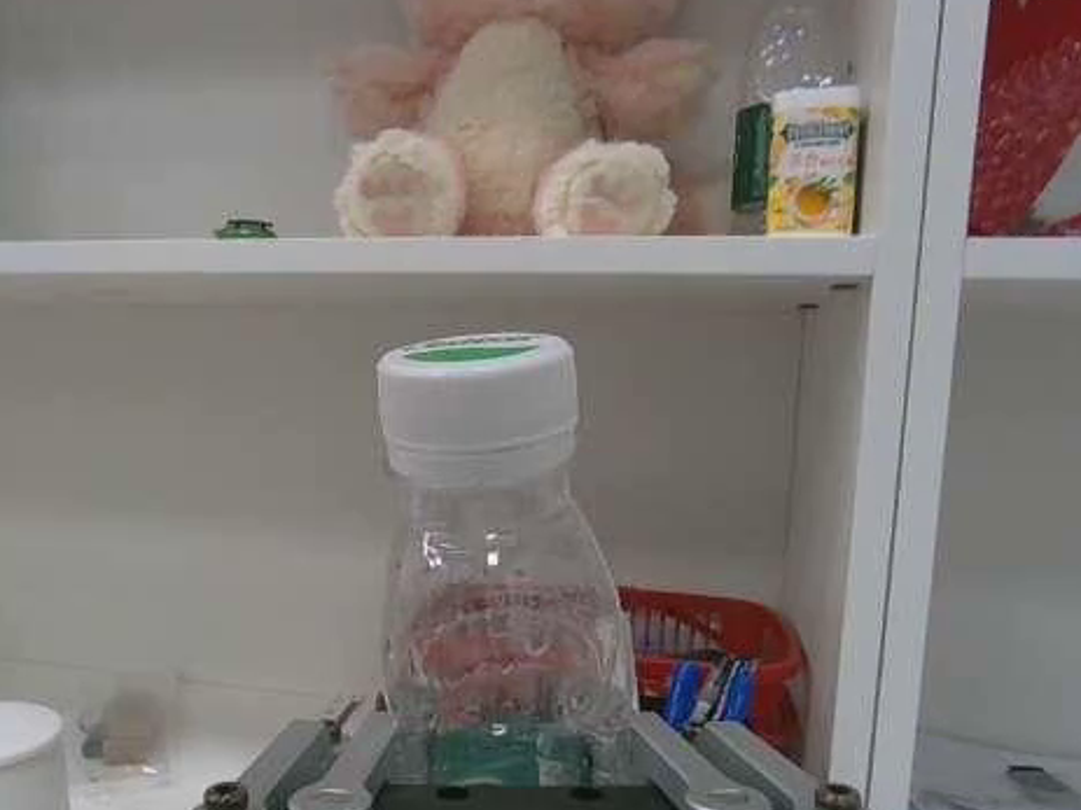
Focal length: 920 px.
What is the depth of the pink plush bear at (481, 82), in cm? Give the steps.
True size ≈ 23.7 cm
Edge pixels: (339, 82), (708, 82)
Size in pixels = 708 - 339 = 369 px
Distance from the camera = focal length * true size / size in pixels = 920 * 23.7 / 369 = 59.1 cm
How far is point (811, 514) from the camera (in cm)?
57.1
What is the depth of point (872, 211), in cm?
44.0
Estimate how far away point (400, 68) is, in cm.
59.8
